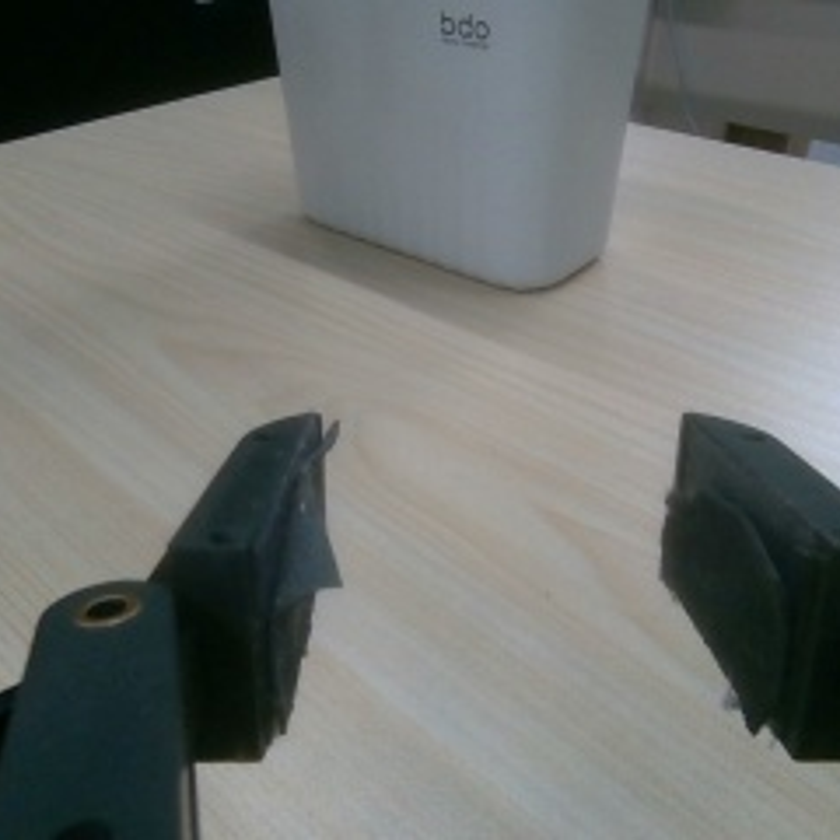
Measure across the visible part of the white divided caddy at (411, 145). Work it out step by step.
Actual size ~ 13.9 cm
Endpoints: (295, 145), (621, 145)
Size in pixels = 621 - 295 = 326 px
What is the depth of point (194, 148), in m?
0.442
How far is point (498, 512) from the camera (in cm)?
20.6
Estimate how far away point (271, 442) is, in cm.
9.4
